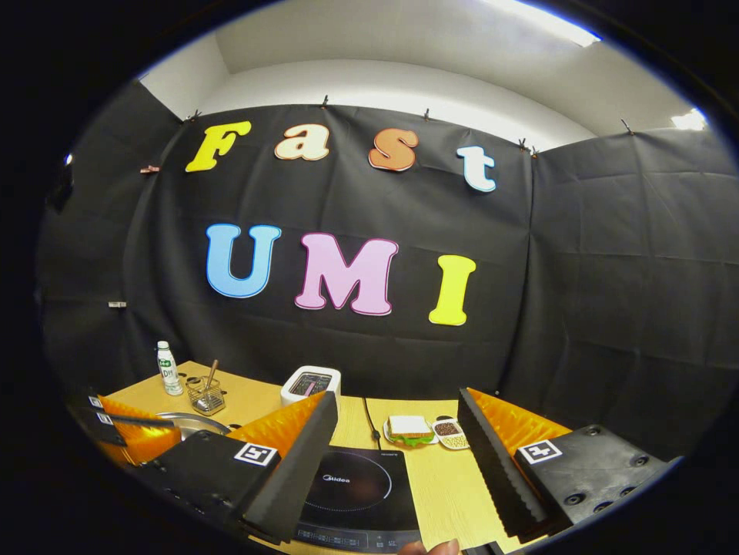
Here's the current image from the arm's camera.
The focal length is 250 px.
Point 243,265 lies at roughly 869 millimetres from the camera.
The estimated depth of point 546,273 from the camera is 859 millimetres.
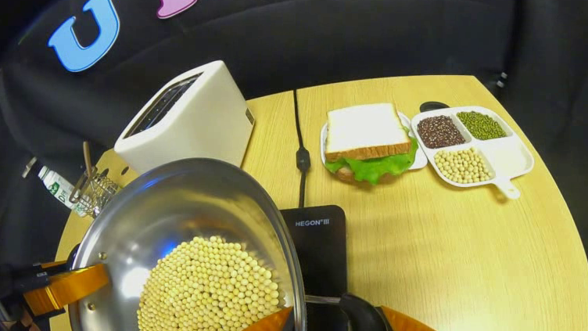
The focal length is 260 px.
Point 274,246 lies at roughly 166 millimetres from the camera.
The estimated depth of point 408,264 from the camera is 201 millimetres.
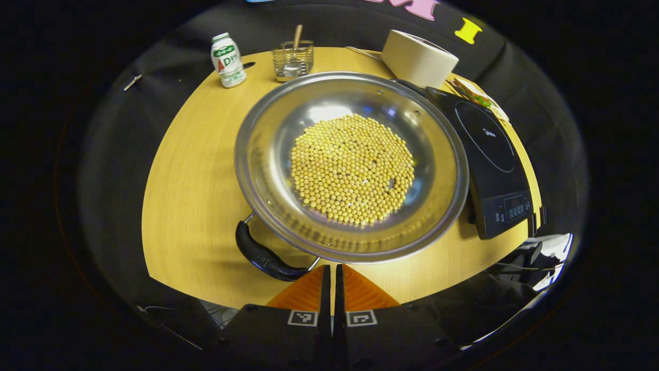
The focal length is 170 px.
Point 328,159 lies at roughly 211 millimetres from the camera.
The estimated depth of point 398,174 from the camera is 208 millimetres.
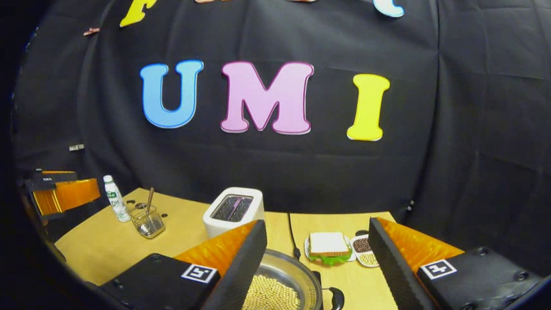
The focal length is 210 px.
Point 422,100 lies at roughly 734 millimetres from the camera.
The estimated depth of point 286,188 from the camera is 878 millimetres.
